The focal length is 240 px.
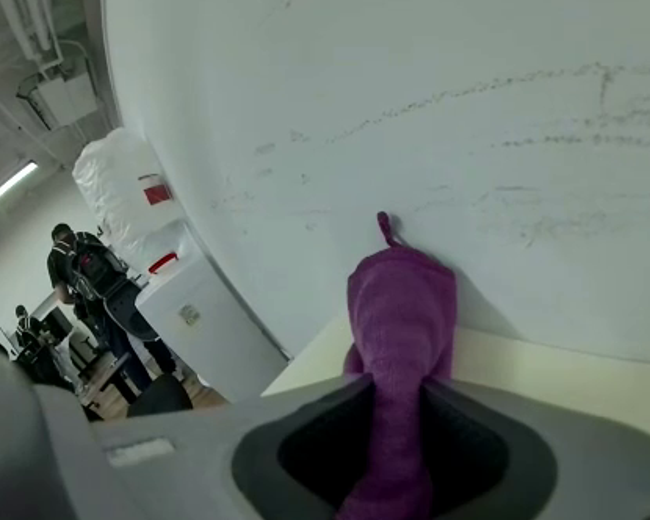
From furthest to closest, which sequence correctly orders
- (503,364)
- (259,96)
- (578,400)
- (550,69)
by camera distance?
(259,96)
(503,364)
(578,400)
(550,69)

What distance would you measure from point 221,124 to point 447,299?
0.25 meters

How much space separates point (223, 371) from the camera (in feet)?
2.92

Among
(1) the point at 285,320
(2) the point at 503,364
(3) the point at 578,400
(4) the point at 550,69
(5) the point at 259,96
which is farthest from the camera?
(1) the point at 285,320

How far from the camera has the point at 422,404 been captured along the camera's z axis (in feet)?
0.28

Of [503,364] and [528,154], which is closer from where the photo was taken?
[528,154]

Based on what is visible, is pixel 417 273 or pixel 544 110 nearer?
pixel 544 110

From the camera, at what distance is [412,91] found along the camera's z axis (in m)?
0.08

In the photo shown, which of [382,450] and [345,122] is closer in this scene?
[382,450]

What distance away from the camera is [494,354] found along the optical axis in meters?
0.10

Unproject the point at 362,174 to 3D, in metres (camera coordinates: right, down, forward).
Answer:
(0.019, -0.046, 0.121)

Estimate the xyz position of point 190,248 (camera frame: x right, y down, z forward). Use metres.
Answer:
(-0.499, -0.042, 0.861)

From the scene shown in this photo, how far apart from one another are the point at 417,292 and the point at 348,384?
0.05 m

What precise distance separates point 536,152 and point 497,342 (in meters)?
0.10

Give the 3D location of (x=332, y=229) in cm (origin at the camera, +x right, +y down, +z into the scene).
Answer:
(0.5, -2.2, 17.3)

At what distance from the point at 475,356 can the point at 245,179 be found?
0.26m

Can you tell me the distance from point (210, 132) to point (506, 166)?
0.29 m

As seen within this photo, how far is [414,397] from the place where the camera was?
88 mm

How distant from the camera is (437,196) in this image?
0.09 meters

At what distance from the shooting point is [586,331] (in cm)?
6.4

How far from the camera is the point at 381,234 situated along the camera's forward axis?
0.14 metres

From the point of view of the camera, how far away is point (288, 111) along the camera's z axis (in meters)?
0.14

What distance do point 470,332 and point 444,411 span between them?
69 millimetres
